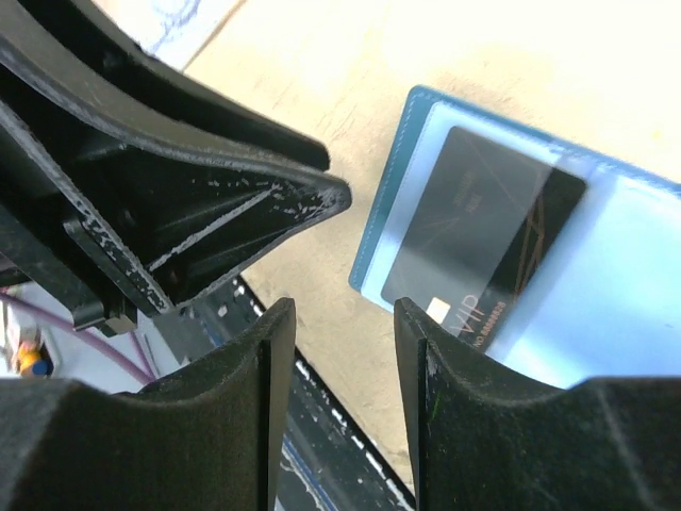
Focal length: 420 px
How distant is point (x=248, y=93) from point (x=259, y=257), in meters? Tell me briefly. approx 0.146 m
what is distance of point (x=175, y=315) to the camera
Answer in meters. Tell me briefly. It's roughly 0.364 m from the lens.
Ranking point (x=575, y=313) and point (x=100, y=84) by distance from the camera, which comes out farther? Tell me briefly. Farther: point (x=575, y=313)
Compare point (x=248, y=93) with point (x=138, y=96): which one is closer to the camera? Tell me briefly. Point (x=138, y=96).
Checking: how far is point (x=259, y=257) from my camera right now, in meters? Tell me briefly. Maybe 0.160 m.
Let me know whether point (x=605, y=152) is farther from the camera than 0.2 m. No
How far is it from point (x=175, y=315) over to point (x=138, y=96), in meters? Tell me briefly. Best guess: 0.263 m.
